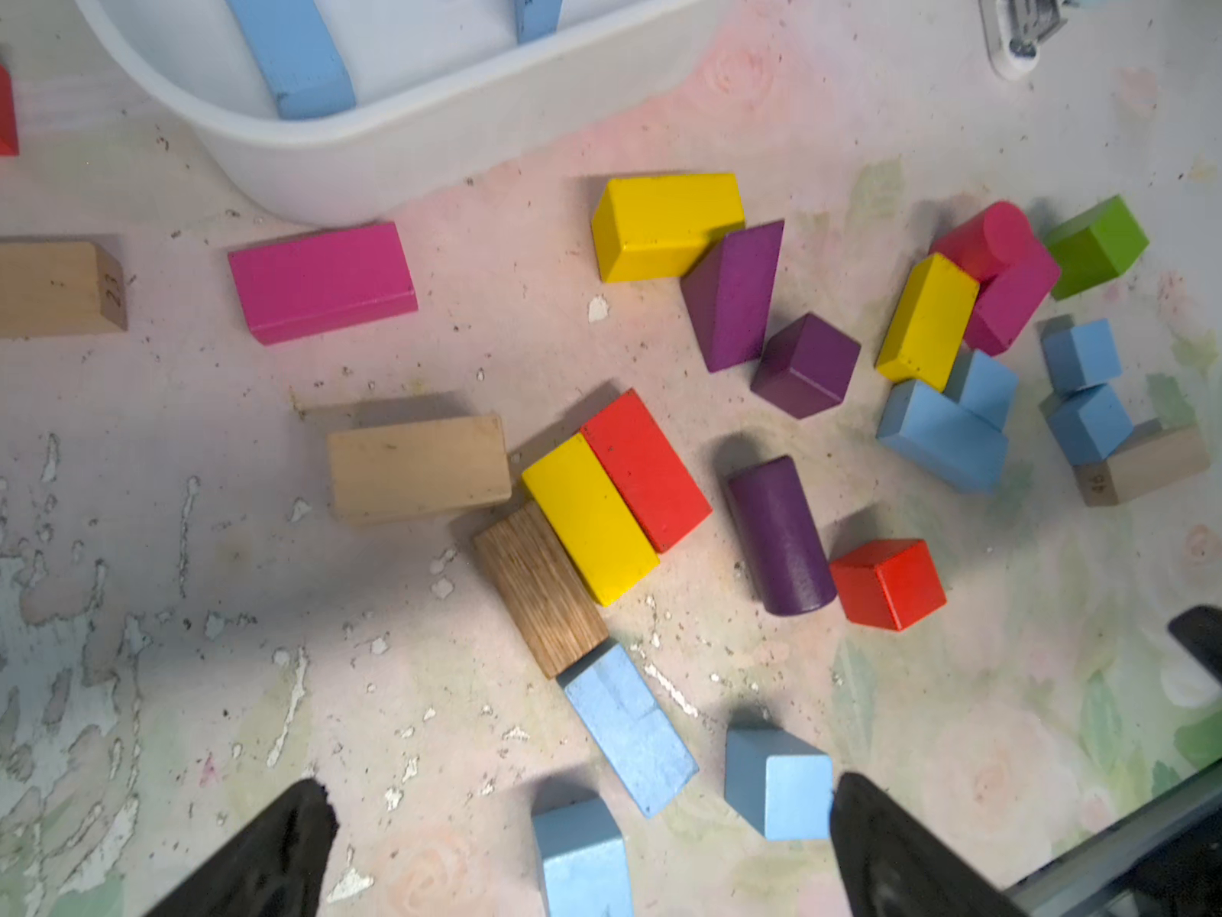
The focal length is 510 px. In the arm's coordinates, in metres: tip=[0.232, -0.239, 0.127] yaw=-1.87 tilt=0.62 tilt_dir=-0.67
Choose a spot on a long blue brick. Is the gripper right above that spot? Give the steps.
Long blue brick: at (629, 728)
Where the gripper would land: (507, 657)
Error right in the image ~ 0.045 m
Error up in the image ~ -0.025 m
Image right, in the arm's axes = (cos(yaw), sin(yaw)) = (cos(-1.87), sin(-1.87)) = (-0.295, -0.956)
Image up, in the arm's axes = (-sin(yaw), cos(yaw)) = (0.956, -0.295)
Move = error right * image right + error up * image up = 0.045 * (-0.295, -0.956) + (-0.025) * (0.956, -0.295) = (-0.037, -0.036) m
Target = tip + move = (0.232, -0.239) + (-0.037, -0.036) = (0.195, -0.275) m
Distance to move = sqrt((-0.037)**2 + (-0.036)**2) = 0.052 m
Lined up (within 0.02 m)? 0.052 >= 0.02, so no
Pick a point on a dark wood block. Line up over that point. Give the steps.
Dark wood block: at (540, 591)
Where the gripper would land: (507, 657)
Error right in the image ~ 0.010 m
Error up in the image ~ 0.025 m
Image right, in the arm's axes = (cos(yaw), sin(yaw)) = (cos(-1.87), sin(-1.87)) = (-0.295, -0.956)
Image up, in the arm's axes = (-sin(yaw), cos(yaw)) = (0.956, -0.295)
Move = error right * image right + error up * image up = 0.010 * (-0.295, -0.956) + 0.025 * (0.956, -0.295) = (0.021, -0.017) m
Target = tip + move = (0.232, -0.239) + (0.021, -0.017) = (0.253, -0.256) m
Distance to move = sqrt(0.021**2 + (-0.017)**2) = 0.027 m
Lined up already (within 0.02 m)? 0.027 >= 0.02, so no
